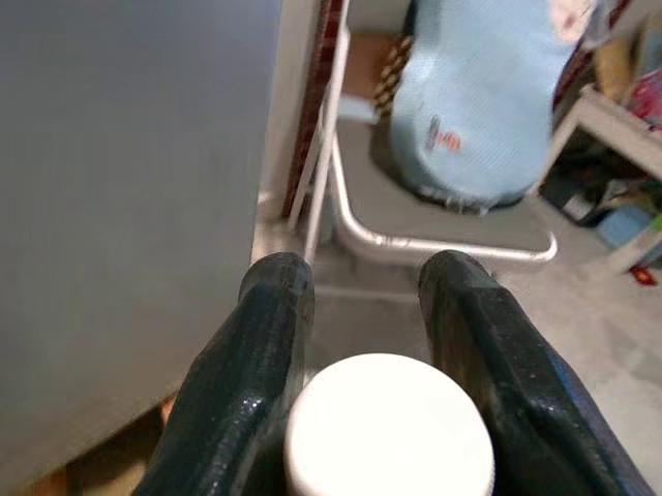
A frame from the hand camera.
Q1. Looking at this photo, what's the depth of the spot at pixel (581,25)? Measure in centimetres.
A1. 67.5 centimetres.

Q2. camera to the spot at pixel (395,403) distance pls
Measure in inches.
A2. 2.4 inches.

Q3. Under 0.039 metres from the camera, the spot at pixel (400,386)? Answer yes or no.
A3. No.

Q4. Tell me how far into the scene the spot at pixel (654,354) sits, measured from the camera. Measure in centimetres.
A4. 115.1 centimetres.

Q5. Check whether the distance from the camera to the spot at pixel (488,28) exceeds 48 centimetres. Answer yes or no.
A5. Yes.

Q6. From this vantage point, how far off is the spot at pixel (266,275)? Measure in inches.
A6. 3.2 inches.

